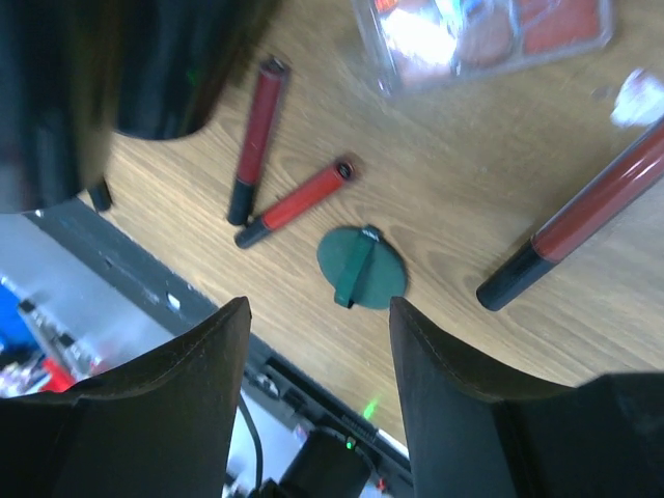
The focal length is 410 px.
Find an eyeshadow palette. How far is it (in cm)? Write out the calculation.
Location: (422, 44)
Edge pixels: (367, 47), (598, 47)
Apparent size = 598 - 367 = 231 px
True size ≈ 7.4 cm
Depth = focal length * true size / apparent size = 410 * 7.4 / 231 = 13.1 cm
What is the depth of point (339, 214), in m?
0.209
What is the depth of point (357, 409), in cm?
32.8
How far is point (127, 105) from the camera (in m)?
0.140
